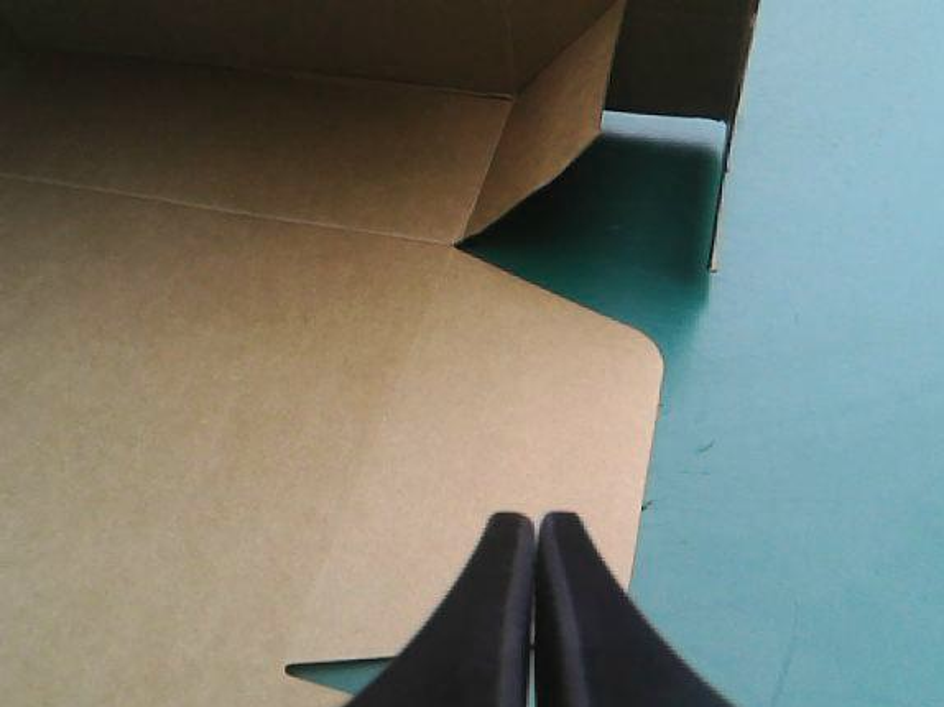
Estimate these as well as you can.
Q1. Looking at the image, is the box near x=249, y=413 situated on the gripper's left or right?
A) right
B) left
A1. B

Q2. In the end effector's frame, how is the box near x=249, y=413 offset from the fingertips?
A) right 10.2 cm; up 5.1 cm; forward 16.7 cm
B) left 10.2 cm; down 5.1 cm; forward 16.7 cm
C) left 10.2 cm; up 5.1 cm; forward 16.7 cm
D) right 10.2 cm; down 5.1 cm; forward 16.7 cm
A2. B

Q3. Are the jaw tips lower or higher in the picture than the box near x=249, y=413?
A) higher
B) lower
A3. B

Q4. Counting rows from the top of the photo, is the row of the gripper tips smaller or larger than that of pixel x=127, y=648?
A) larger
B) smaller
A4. B

